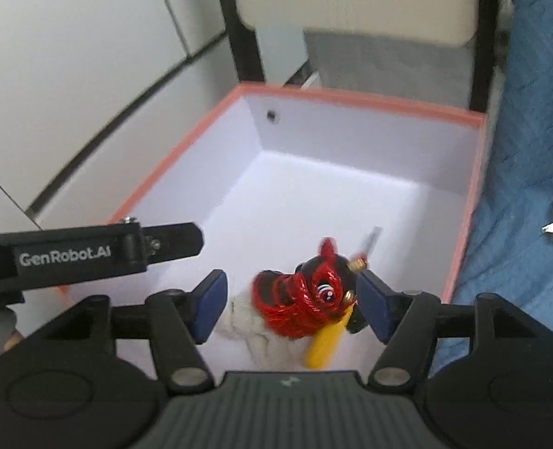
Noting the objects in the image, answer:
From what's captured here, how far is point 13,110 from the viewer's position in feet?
1.190

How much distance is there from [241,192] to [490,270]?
350 mm

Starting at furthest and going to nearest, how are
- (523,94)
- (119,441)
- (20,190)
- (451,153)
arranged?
(20,190) > (451,153) > (523,94) > (119,441)

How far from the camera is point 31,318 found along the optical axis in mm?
462

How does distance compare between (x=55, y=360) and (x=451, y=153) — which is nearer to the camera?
(x=55, y=360)

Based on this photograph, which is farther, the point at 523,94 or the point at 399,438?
the point at 523,94

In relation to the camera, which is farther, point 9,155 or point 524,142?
point 9,155

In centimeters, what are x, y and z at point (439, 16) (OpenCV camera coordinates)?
(14.5, -18.5, 24.4)

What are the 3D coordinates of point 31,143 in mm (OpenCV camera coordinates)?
(-361, -115, 408)

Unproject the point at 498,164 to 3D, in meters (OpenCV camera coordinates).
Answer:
(0.214, -0.057, 0.282)

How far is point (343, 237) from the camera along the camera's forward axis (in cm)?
41.3

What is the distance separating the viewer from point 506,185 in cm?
29.1

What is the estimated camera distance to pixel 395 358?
2.57 inches

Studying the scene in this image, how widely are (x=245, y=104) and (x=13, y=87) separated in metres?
0.336

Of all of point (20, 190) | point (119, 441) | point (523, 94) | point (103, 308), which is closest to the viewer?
point (119, 441)

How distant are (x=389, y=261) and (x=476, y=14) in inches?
10.84

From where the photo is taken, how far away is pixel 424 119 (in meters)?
0.315

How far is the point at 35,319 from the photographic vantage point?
46.8 cm

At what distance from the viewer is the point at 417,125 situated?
32.8 centimetres

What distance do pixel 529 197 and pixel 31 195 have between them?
64.9 centimetres

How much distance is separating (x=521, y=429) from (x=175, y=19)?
693 mm

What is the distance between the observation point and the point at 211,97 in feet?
2.319

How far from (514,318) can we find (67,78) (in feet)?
1.867
